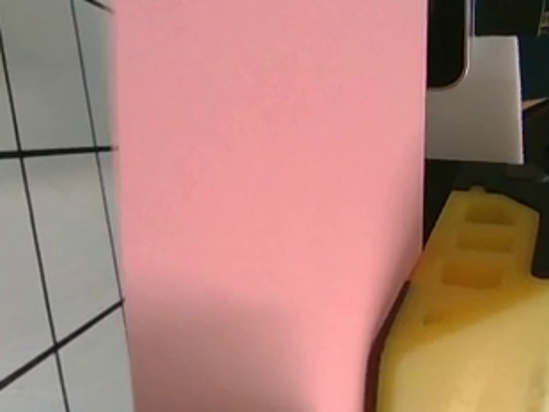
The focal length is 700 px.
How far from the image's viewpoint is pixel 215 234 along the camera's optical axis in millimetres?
62

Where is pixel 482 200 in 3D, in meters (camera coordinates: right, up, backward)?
(0.045, 0.001, -0.152)

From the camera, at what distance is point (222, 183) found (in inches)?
2.48

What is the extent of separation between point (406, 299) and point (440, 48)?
0.251ft

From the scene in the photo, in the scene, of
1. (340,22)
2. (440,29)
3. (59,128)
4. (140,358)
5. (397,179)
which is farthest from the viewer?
(59,128)

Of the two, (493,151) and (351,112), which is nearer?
(351,112)

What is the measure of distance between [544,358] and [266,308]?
0.217ft

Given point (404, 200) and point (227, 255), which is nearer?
point (227, 255)

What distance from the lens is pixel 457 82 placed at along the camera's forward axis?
0.569 ft

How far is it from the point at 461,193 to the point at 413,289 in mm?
40

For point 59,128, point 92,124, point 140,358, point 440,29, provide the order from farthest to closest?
point 92,124
point 59,128
point 440,29
point 140,358

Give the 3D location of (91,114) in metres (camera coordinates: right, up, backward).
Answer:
(-0.117, 0.059, -0.447)

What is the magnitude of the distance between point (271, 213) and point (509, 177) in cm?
10.6

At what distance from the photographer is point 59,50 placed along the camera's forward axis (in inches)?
16.15

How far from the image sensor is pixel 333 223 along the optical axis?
3.52 inches

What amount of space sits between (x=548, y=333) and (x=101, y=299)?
34.0 cm

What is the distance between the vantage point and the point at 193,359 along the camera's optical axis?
0.06 metres

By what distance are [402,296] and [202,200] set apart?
70mm

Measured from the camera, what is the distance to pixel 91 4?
1.556ft

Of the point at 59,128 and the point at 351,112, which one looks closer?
the point at 351,112

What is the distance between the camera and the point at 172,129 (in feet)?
0.18

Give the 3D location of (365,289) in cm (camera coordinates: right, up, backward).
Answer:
(1.3, -1.2, -10.3)

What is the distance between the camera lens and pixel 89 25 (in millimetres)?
465
